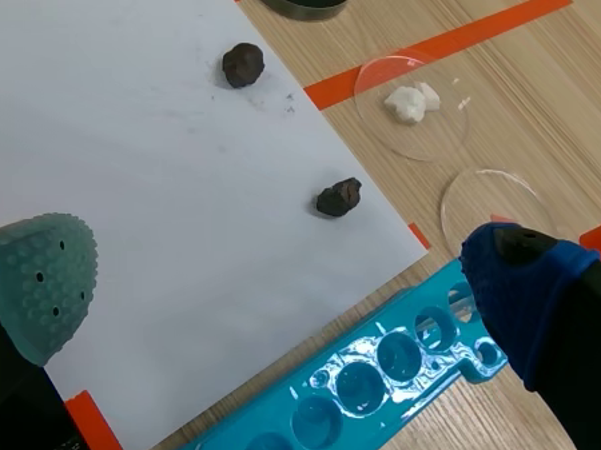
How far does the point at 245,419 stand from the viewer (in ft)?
0.78

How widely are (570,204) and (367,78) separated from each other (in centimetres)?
17.9

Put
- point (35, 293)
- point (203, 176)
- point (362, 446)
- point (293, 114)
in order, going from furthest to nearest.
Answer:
1. point (293, 114)
2. point (203, 176)
3. point (362, 446)
4. point (35, 293)

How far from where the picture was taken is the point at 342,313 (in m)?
0.30

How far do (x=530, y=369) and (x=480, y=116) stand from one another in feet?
1.07

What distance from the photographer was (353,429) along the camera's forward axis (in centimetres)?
25.0

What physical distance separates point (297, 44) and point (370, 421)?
0.834ft

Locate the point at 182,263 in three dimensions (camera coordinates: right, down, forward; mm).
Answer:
(-63, 21, 284)

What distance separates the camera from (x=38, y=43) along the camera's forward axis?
0.32 m

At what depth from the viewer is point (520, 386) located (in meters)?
0.31

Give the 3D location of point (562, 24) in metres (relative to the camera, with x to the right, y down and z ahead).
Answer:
(0.244, -0.187, 0.470)

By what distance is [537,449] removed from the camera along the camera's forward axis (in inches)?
11.52

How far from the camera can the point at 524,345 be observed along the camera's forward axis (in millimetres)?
98

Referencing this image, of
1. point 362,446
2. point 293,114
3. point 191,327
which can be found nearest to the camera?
point 362,446

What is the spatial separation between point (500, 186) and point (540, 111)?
0.308 ft

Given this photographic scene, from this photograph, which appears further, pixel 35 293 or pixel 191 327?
pixel 191 327

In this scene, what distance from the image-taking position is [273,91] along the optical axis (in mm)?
347

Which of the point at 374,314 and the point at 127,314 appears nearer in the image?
the point at 127,314

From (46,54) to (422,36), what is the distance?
0.27m

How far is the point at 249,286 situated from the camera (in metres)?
0.29

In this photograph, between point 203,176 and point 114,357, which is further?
point 203,176

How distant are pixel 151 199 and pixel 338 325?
12.5 centimetres

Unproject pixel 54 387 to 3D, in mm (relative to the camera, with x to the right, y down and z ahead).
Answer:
(-113, 75, 243)
